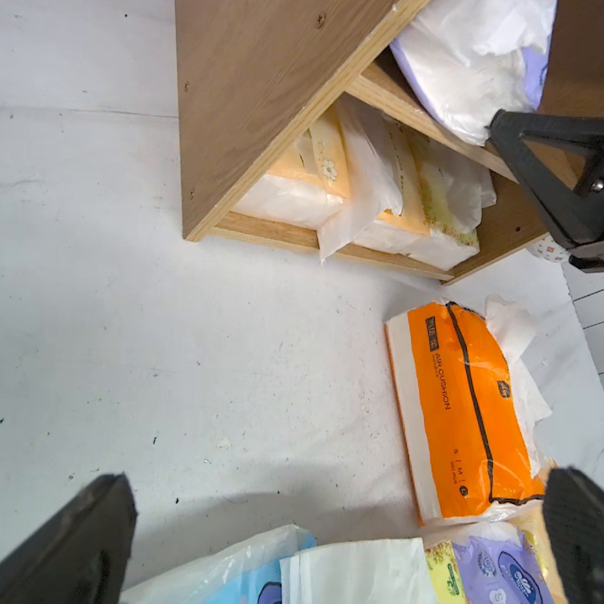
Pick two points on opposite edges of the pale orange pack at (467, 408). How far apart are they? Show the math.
Physical size ≈ 8.8 cm
Opposite edges: (402, 421), (512, 400)
Apparent size = √((512 - 402)² + (421 - 400)²) = 112 px
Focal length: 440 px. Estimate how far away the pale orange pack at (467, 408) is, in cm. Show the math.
Depth = focal length · physical size / apparent size = 440 · 8.8 / 112 = 34.6 cm
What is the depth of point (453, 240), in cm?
42.4
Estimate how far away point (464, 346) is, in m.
0.353
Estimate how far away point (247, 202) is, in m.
0.304
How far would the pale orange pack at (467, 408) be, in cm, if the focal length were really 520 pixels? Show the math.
Depth = focal length · physical size / apparent size = 520 · 8.8 / 112 = 40.9 cm
